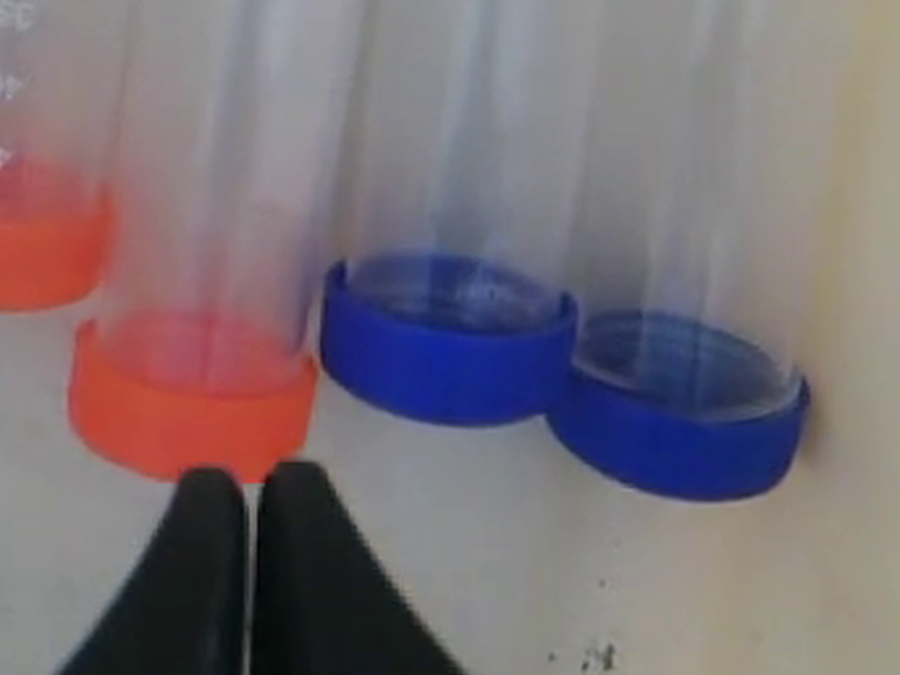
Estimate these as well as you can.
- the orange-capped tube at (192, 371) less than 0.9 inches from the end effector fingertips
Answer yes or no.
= no
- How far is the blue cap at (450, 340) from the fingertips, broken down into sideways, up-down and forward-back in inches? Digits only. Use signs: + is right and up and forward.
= [+1.0, +0.0, +1.8]
